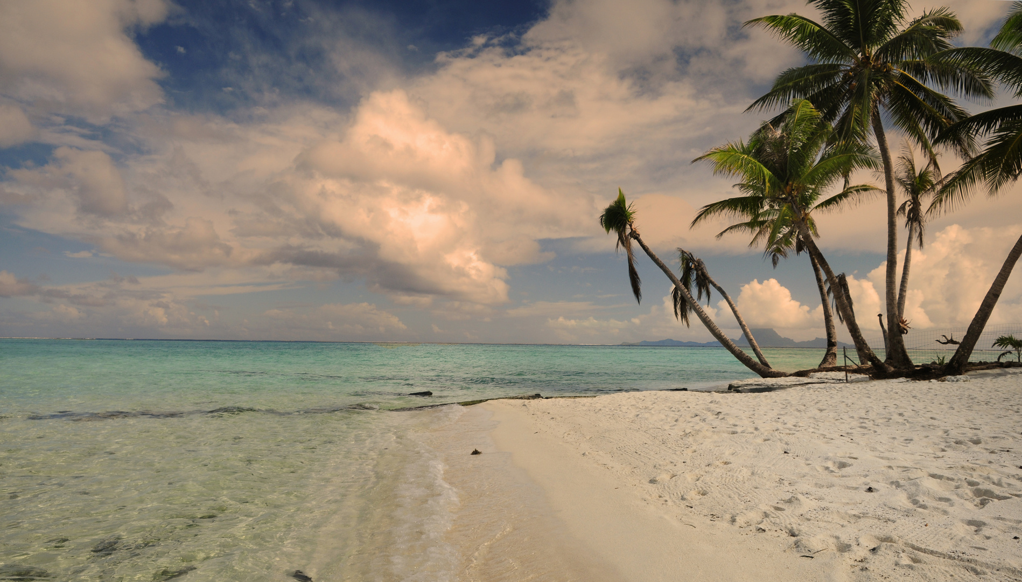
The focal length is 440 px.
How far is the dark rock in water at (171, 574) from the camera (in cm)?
343.0
